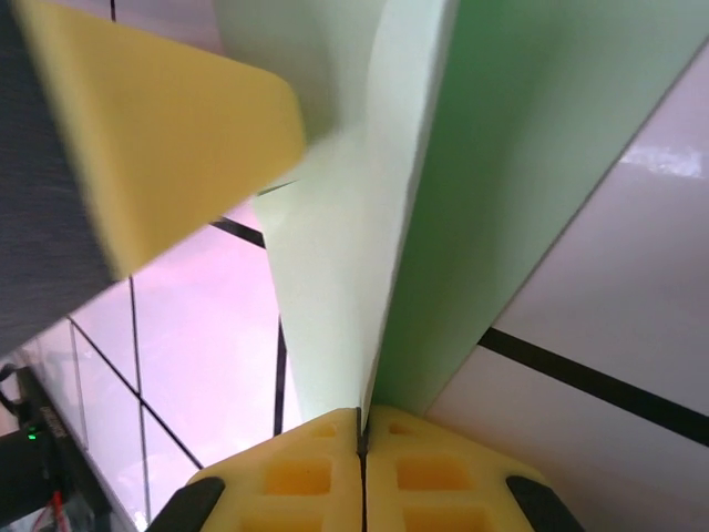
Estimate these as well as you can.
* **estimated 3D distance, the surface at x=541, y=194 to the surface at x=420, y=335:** 3.4 cm.
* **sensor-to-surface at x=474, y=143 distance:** 6.9 cm.
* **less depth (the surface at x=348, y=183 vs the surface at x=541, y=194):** The surface at x=541, y=194.
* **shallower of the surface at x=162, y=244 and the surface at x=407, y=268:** The surface at x=162, y=244.
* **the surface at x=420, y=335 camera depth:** 8.4 cm.
